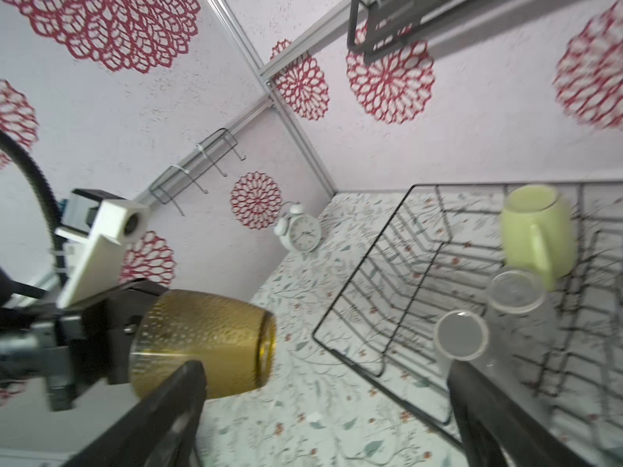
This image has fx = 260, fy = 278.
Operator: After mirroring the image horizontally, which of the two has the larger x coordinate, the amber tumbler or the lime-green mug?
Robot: The amber tumbler
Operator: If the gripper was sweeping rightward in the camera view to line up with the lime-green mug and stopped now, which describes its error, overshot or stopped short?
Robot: Stopped short
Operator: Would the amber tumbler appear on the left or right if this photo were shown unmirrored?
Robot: Left
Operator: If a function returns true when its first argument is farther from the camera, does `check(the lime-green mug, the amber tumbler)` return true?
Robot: Yes
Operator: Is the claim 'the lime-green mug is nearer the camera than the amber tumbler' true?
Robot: No
